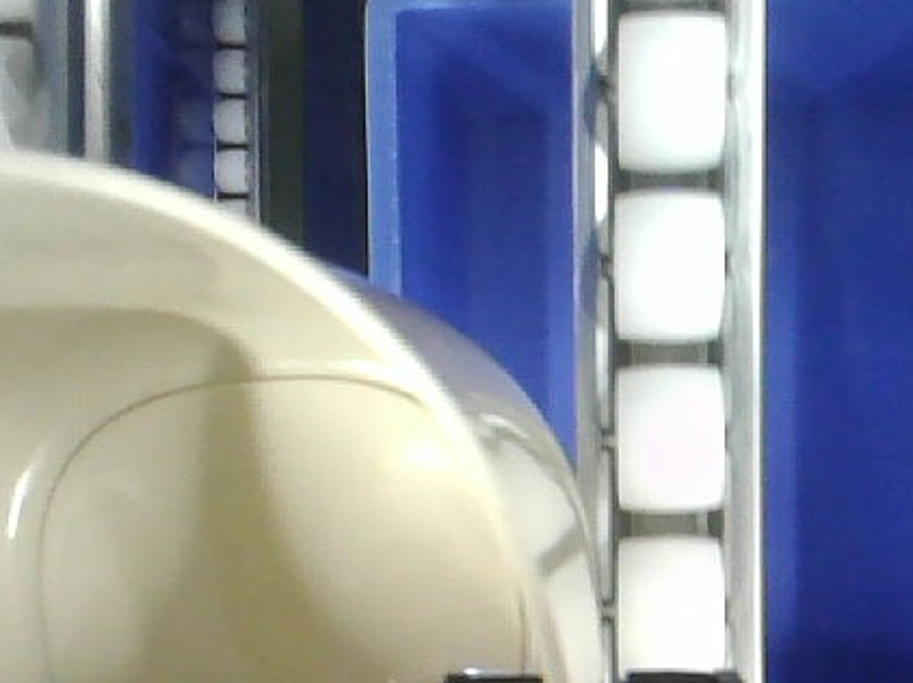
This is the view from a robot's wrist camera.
To fit around the white foam slab near (669, 230), the fingers should spread 23 mm.
Between the white foam slab near (669, 230) and the large blue rectangular plastic crate near (901, 467), the one closer to the camera is the white foam slab.
In the real scene, the large blue rectangular plastic crate near (901, 467) and the white foam slab near (669, 230) are separated by 526 mm, point to point.
